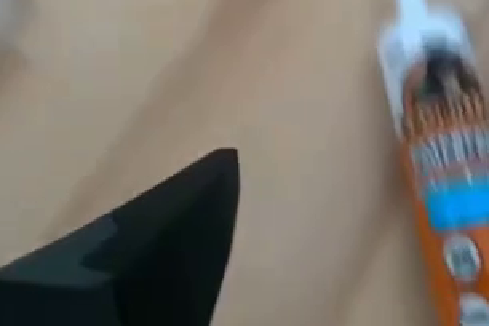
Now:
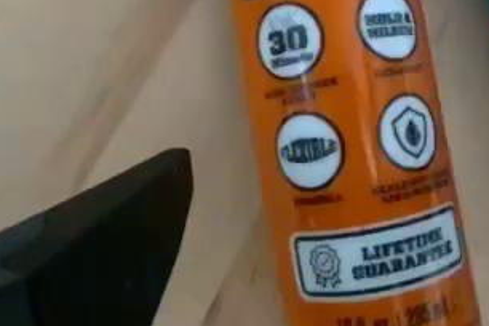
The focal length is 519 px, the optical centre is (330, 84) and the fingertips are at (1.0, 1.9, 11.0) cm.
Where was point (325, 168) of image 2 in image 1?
out of view
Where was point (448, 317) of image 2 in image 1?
out of view
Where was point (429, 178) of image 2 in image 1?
out of view
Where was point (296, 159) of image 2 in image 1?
[470, 323]
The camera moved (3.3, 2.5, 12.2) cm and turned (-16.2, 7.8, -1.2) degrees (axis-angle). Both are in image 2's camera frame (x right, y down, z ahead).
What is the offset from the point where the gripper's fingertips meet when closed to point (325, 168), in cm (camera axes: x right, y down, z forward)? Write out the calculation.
In image 1: out of view, so can't triangulate
Depth by eye ≈ 11.1 cm
Right of the camera = (x - centre x) · depth / focal length = (325 - 330) · 11.1 / 519 = -0.1 cm
Down from the camera = (y - centre y) · depth / focal length = (168 - 84) · 11.1 / 519 = 1.8 cm
From the fingertips = (right, down, depth) - fingertips = (-0.1, 1.8, 11.1) - (1.0, 1.9, 11.0) = (-1.1, -0.1, 0.1) cm
Would closing now pinch that exact spot? yes
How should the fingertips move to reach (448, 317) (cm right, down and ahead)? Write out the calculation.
In image 1: out of view, so can't triangulate
Depth by eye ≈ 11.3 cm
Right of the camera = (x - centre x) · depth / focal length = (448 - 330) · 11.3 / 519 = 2.6 cm
Down from the camera = (y - centre y) · depth / focal length = (317 - 84) · 11.3 / 519 = 5.1 cm
From the fingertips = (right, down, depth) - fingertips = (2.6, 5.1, 11.3) - (1.0, 1.9, 11.0) = (1.6, 3.2, 0.3) cm
Would closing now pinch that exact spot? no
